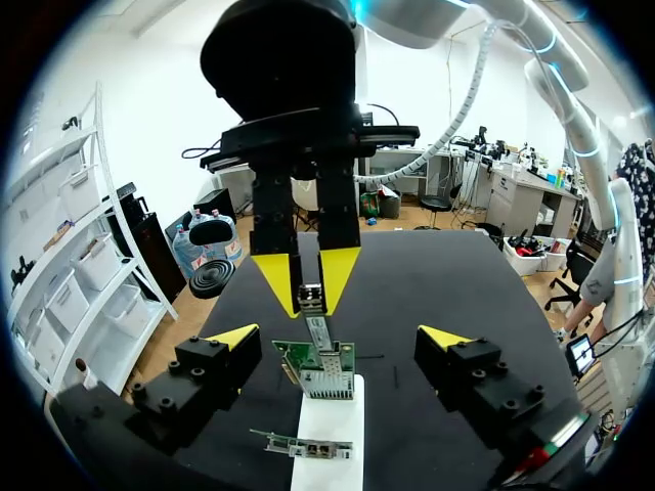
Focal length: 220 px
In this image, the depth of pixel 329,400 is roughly 229 mm.
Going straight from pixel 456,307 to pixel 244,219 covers 2822 mm.
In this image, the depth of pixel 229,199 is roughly 2295 mm.
